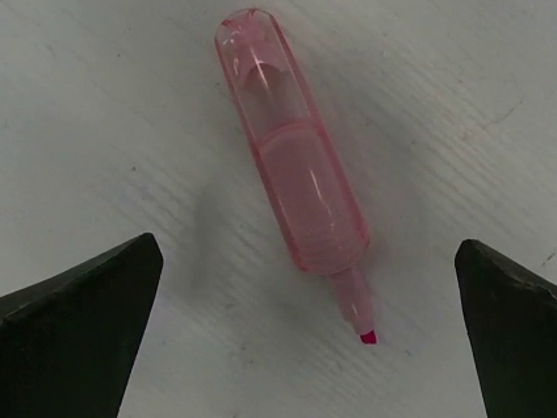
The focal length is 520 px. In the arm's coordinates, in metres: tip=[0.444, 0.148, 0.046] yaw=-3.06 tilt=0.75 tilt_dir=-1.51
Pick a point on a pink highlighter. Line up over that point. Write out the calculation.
Pink highlighter: at (321, 220)
Where the gripper would land: (308, 237)
Offset right in the image ≈ 0.004 m
Offset up in the image ≈ 0.006 m
Image right, in the arm's axes = (cos(yaw), sin(yaw)) = (cos(-3.06), sin(-3.06)) = (-0.997, -0.082)
Image up, in the arm's axes = (-sin(yaw), cos(yaw)) = (0.082, -0.997)
Move = offset right × image right + offset up × image up = 0.004 × (-0.997, -0.082) + 0.006 × (0.082, -0.997) = (-0.003, -0.006) m
New position = tip + move = (0.444, 0.148) + (-0.003, -0.006) = (0.441, 0.142) m
Distance to move = √((-0.003)² + (-0.006)²) = 0.007 m
Lined up to begin with (within 0.02 m)? 0.007 < 0.02, so yes
